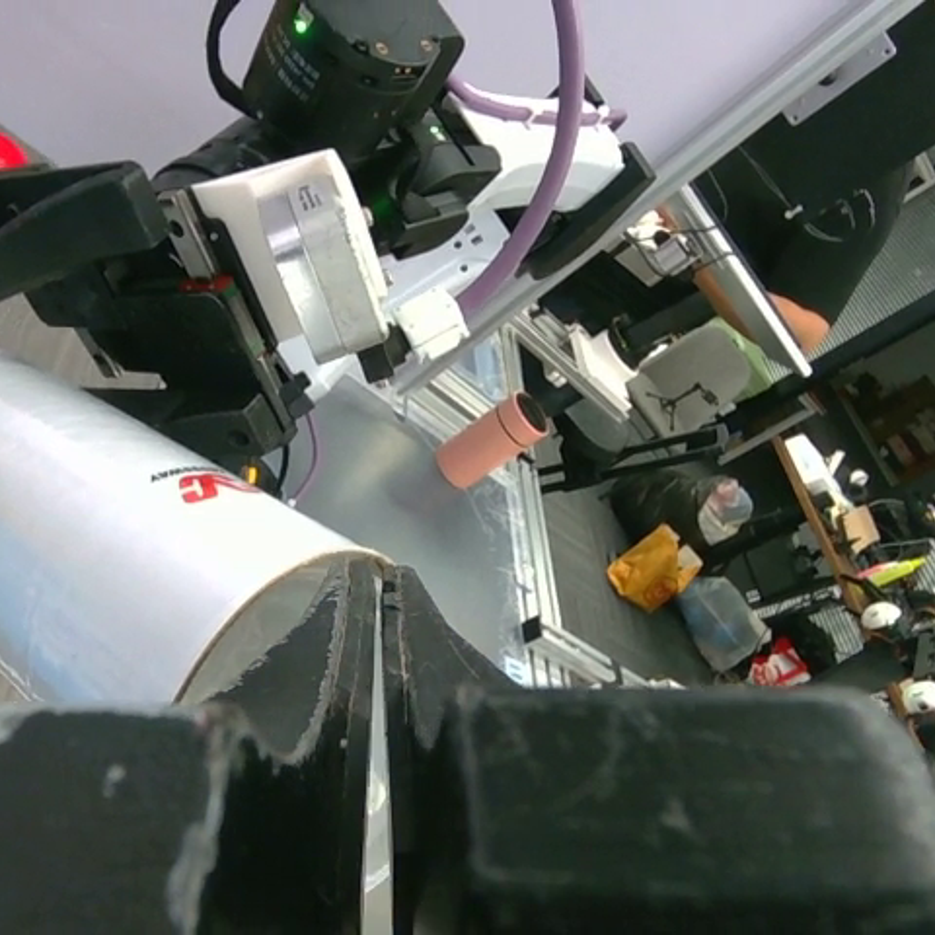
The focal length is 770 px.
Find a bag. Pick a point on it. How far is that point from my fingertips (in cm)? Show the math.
Where the fingertips would meet: at (374, 565), depth ~ 14.9 cm
Bag: at (655, 569), depth ~ 335.3 cm
Forward = object depth - fingertip depth = 335.3 - 14.9 = 320.4 cm
Right of the fingertips ~ 116.3 cm
Down from the fingertips ~ 41.3 cm
Straight-line distance = sqrt(forward**2 + right**2 + down**2) = sqrt(320.4**2 + 116.3**2 + 41.3**2) = 343.3 cm
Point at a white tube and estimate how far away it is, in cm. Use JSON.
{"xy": [10, 448], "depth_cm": 17.5}
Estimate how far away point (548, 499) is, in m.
3.285
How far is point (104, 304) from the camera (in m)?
0.269
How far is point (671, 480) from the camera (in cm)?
360.1
